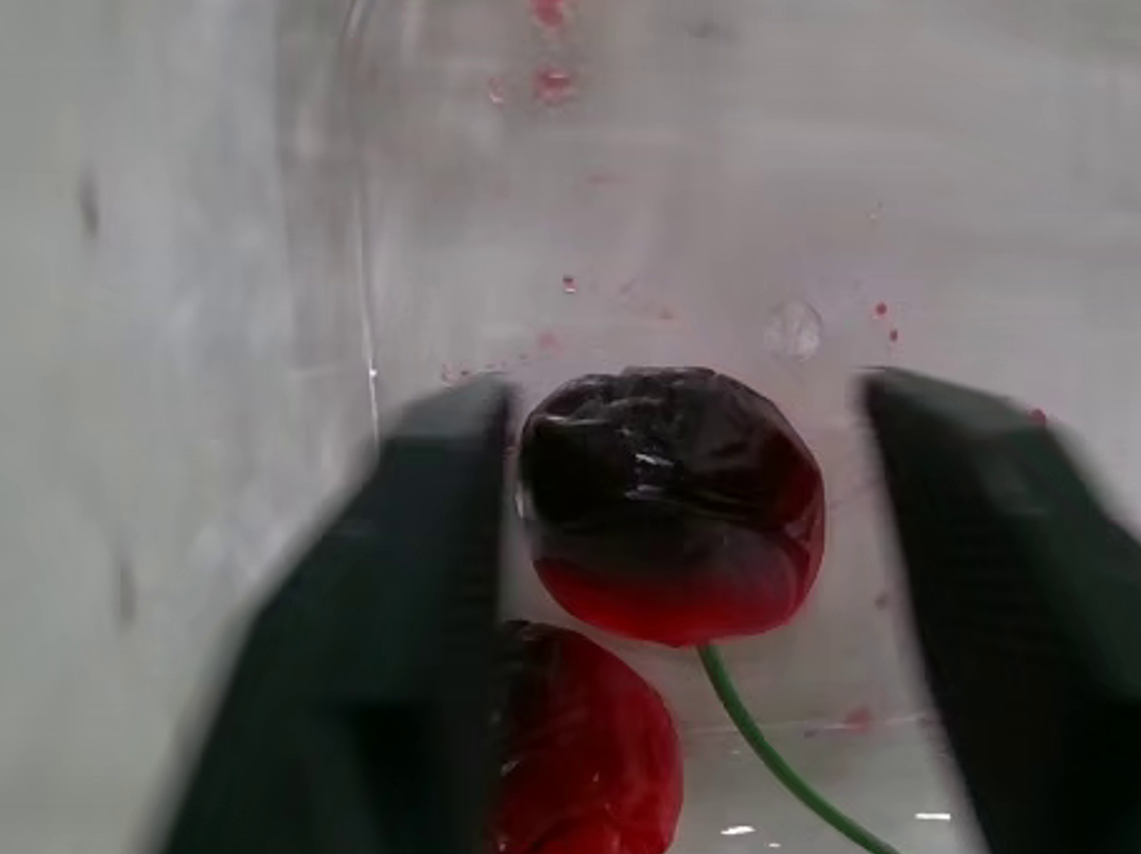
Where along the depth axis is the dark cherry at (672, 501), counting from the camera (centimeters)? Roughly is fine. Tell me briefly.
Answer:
The distance between the lens and the dark cherry at (672, 501) is 9 cm.
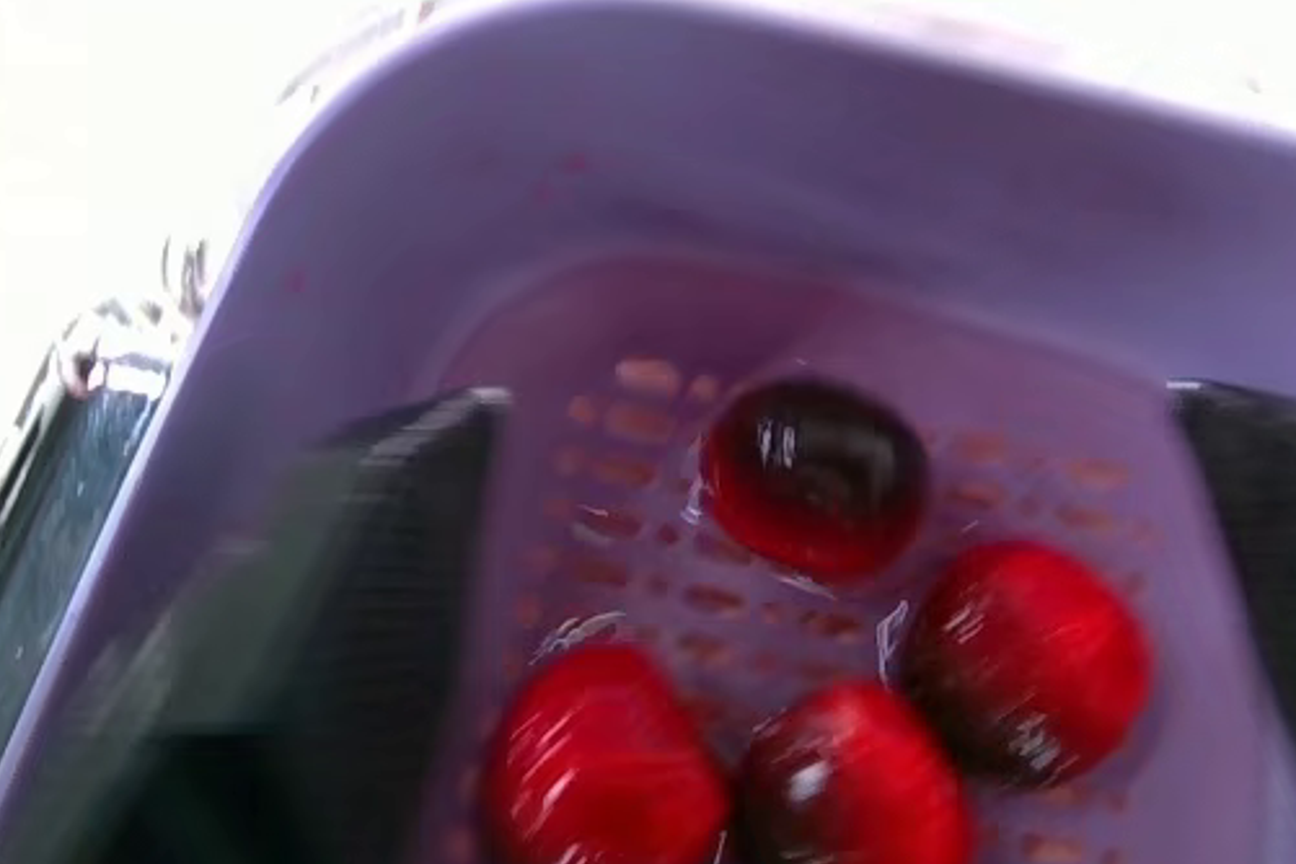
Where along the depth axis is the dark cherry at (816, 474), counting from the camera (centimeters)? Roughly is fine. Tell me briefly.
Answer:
The distance between the lens and the dark cherry at (816, 474) is 14 cm.
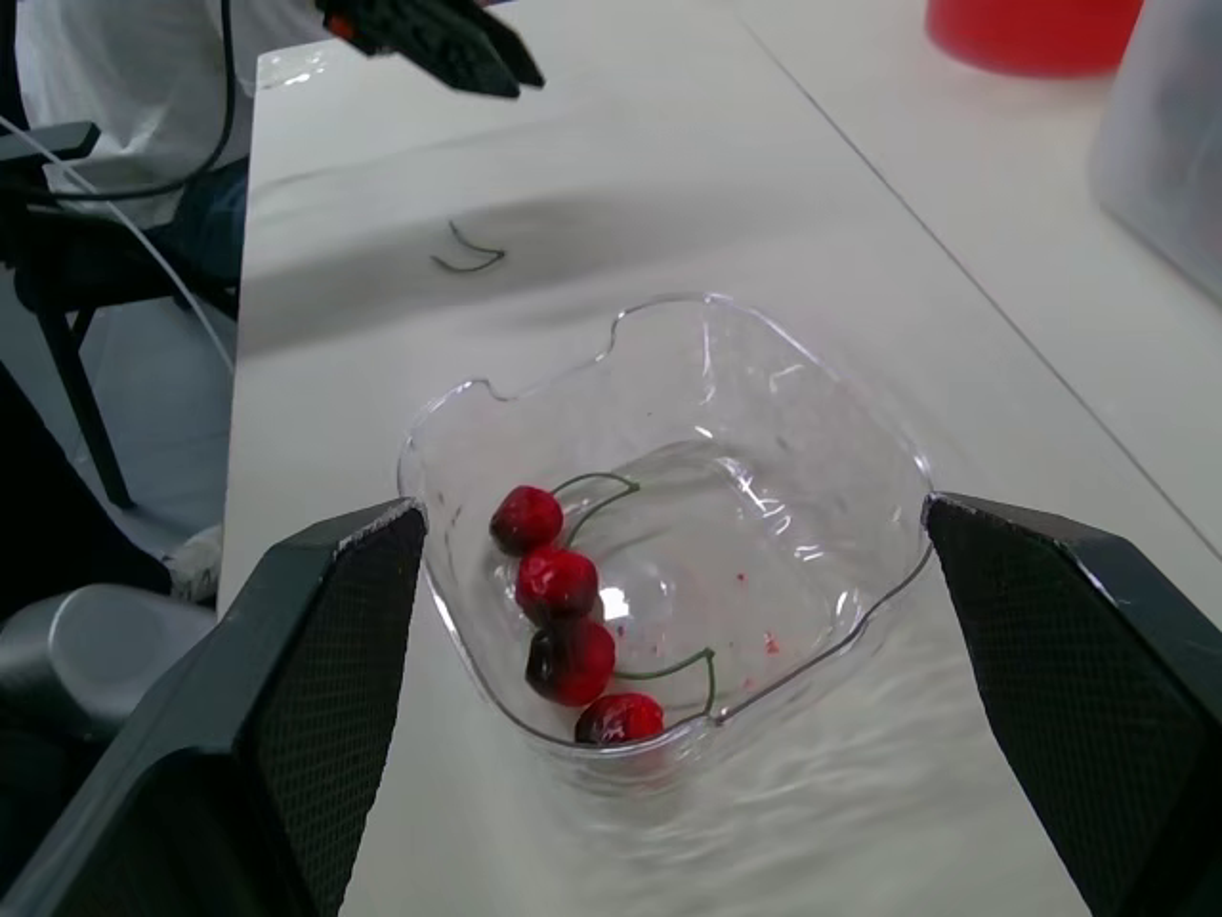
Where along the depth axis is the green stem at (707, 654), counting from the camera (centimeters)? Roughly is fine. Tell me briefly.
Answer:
The distance between the lens and the green stem at (707, 654) is 27 cm.
